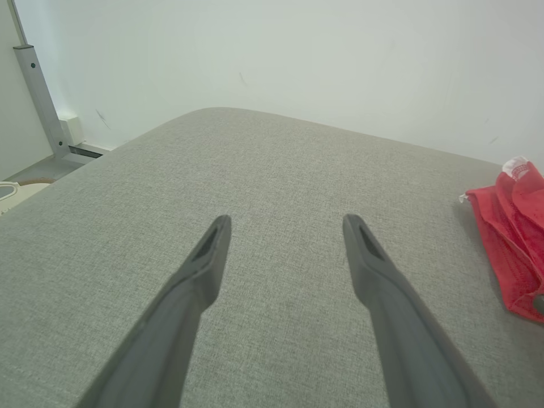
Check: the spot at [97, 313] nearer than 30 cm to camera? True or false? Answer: True
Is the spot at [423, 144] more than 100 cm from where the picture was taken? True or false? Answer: False
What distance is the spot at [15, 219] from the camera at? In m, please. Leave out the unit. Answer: 0.263
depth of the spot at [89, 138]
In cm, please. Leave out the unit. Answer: 88.9
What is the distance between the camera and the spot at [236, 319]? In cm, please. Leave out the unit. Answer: 18.7
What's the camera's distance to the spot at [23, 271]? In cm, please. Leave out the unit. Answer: 21.4
